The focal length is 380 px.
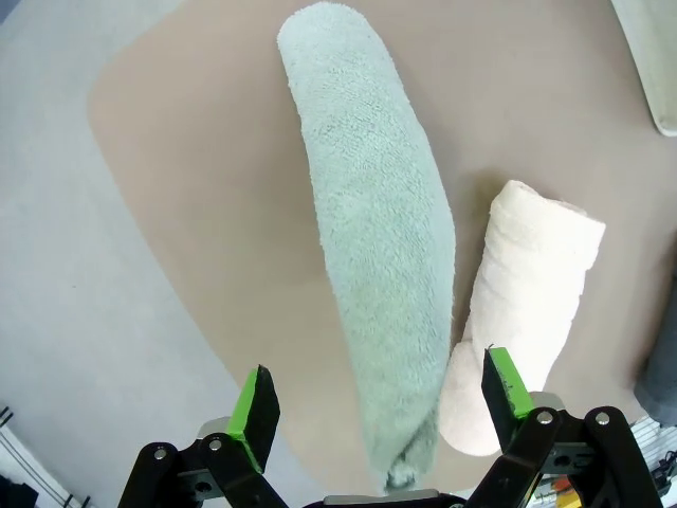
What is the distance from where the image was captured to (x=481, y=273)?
0.839 ft

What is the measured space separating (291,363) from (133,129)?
10.03 inches

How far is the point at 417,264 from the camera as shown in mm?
138

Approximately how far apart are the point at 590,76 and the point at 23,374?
797mm

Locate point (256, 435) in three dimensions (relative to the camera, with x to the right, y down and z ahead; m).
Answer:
(-0.025, 0.055, 0.109)

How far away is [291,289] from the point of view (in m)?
0.32

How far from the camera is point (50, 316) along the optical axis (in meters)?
0.38

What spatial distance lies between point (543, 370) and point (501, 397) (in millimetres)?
185

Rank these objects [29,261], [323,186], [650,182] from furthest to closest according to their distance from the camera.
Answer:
1. [29,261]
2. [650,182]
3. [323,186]

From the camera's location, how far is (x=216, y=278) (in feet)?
1.06

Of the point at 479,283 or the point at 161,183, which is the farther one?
the point at 161,183

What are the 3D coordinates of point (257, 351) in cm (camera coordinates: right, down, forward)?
(-7.5, 8.9, 35.1)

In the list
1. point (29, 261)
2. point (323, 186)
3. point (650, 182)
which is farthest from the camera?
point (29, 261)

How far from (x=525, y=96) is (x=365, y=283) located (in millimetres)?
209

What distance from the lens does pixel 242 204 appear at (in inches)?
11.64

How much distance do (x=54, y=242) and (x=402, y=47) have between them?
38.6cm

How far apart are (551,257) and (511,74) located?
5.31 inches

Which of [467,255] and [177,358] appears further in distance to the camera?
[177,358]

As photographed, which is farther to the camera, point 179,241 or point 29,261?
point 29,261

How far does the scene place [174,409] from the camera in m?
0.41

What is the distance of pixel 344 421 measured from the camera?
37.6 cm

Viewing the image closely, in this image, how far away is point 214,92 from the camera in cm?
26.3

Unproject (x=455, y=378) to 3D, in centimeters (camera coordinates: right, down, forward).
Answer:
(9.4, 9.4, 28.1)
